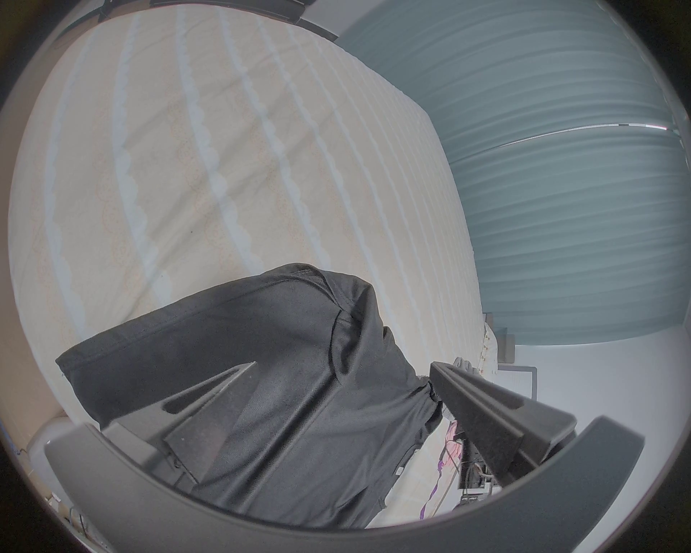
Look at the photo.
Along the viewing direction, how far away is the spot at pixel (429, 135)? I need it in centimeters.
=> Close to 70.2 centimeters.
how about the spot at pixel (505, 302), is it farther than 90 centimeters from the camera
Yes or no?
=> yes
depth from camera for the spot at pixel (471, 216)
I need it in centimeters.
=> Maybe 120.4 centimeters.
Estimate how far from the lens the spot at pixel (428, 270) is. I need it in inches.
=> Roughly 16.6 inches from the viewpoint.
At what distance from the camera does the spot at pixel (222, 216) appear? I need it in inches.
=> Depth: 5.5 inches.
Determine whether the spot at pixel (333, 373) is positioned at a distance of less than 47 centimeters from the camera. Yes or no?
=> yes
